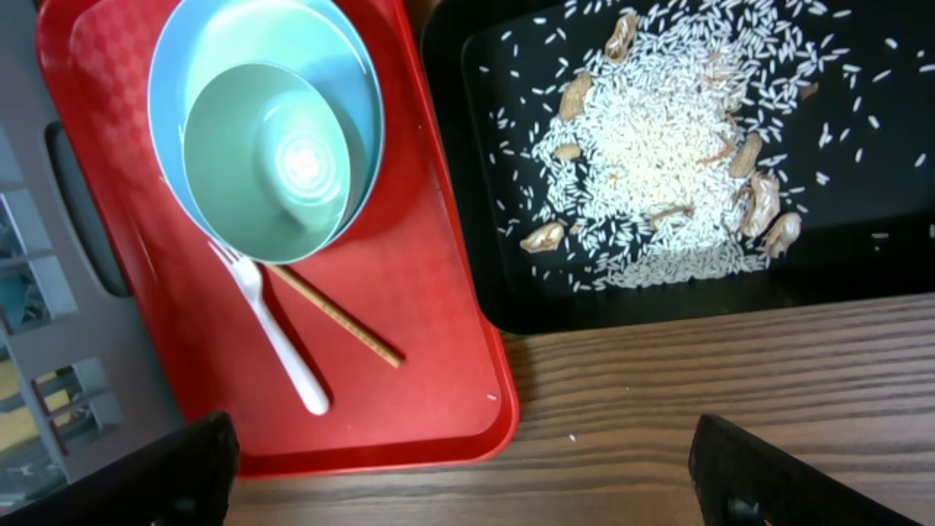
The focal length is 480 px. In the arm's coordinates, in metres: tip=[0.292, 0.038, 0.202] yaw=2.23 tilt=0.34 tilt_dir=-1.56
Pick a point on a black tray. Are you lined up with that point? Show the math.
Black tray: pixel (842, 265)
Going straight down, the gripper lands at: (557, 245)
Gap right in the image ≈ 0.150 m
Gap up in the image ≈ -0.002 m
Image right, in the arm's axes = (cos(yaw), sin(yaw)) = (cos(2.23), sin(2.23)) = (-0.612, 0.790)
Image up, in the arm's axes = (-sin(yaw), cos(yaw)) = (-0.790, -0.612)
Move = gap right × image right + gap up × image up = 0.150 × (-0.612, 0.790) + (-0.002) × (-0.790, -0.612) = (-0.090, 0.120) m
Goal = tip + move = (0.292, 0.038) + (-0.090, 0.120) = (0.202, 0.158) m
Distance to move = √((-0.090)² + 0.120²) = 0.150 m
Lined up (within 0.02 m)? 0.150 ≥ 0.02, so no
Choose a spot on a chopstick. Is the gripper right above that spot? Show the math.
Chopstick: pixel (303, 290)
Going straight down, the gripper lands at: (557, 245)
Gap right in the image ≈ -0.183 m
Gap up in the image ≈ -0.044 m
Image right, in the arm's axes = (cos(yaw), sin(yaw)) = (cos(2.23), sin(2.23)) = (-0.612, 0.790)
Image up, in the arm's axes = (-sin(yaw), cos(yaw)) = (-0.790, -0.612)
Move = gap right × image right + gap up × image up = -0.183 × (-0.612, 0.790) + (-0.044) × (-0.790, -0.612) = (0.147, -0.118) m
Goal = tip + move = (0.292, 0.038) + (0.147, -0.118) = (0.439, -0.080) m
Distance to move = √(0.147² + (-0.118)²) = 0.189 m
Lined up (within 0.02 m)? 0.189 ≥ 0.02, so no
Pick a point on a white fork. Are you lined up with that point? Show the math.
White fork: pixel (244, 271)
Going straight down, the gripper lands at: (557, 245)
Gap right in the image ≈ -0.235 m
Gap up in the image ≈ -0.033 m
Image right, in the arm's axes = (cos(yaw), sin(yaw)) = (cos(2.23), sin(2.23)) = (-0.612, 0.790)
Image up, in the arm's axes = (-sin(yaw), cos(yaw)) = (-0.790, -0.612)
Move = gap right × image right + gap up × image up = -0.235 × (-0.612, 0.790) + (-0.033) × (-0.790, -0.612) = (0.170, -0.165) m
Goal = tip + move = (0.292, 0.038) + (0.170, -0.165) = (0.462, -0.127) m
Distance to move = √(0.170² + (-0.165)²) = 0.237 m
Lined up (within 0.02 m)? 0.237 ≥ 0.02, so no
